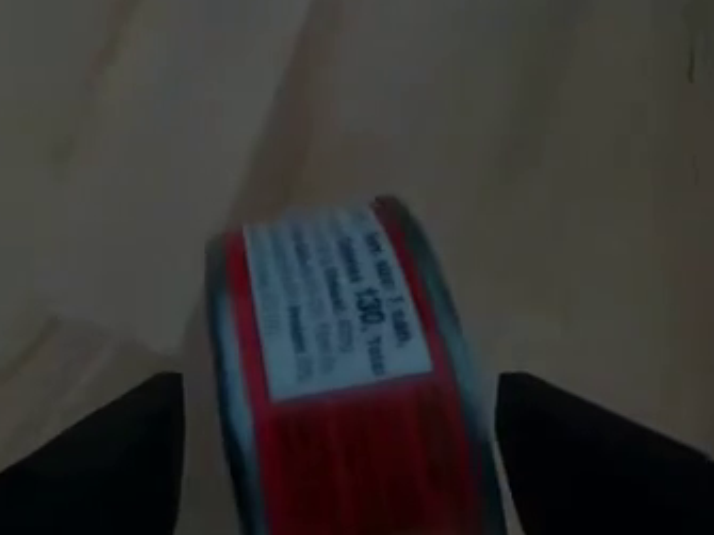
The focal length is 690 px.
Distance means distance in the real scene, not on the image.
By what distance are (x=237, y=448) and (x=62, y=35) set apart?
151 mm

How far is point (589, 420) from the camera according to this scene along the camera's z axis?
90 mm

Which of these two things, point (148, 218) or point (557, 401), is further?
point (148, 218)

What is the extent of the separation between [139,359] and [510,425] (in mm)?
103

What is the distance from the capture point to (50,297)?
0.17m

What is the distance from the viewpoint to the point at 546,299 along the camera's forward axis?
7.37 inches

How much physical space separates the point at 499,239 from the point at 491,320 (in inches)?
0.87

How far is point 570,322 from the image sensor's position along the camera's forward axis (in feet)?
0.61

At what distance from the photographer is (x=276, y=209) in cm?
18.4

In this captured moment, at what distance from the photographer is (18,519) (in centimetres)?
5.8

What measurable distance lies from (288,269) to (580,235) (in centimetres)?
11.7

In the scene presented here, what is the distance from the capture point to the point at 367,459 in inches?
3.43

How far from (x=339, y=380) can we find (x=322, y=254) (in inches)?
0.80

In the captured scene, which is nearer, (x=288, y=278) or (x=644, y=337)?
(x=288, y=278)

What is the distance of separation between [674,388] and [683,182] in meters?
0.06

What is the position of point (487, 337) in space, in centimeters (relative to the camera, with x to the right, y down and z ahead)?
(3.3, 1.8, 18.3)

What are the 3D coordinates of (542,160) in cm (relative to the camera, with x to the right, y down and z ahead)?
(5.0, -2.9, 19.7)

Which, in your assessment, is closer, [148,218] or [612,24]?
[148,218]

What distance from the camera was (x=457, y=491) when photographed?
3.46 inches

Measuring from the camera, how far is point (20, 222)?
175 millimetres

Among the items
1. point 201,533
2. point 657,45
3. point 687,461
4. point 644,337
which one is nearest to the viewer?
point 687,461

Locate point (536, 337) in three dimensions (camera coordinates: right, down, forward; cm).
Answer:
(4.5, 1.8, 18.4)

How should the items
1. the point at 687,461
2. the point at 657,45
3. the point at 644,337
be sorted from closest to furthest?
the point at 687,461 < the point at 644,337 < the point at 657,45
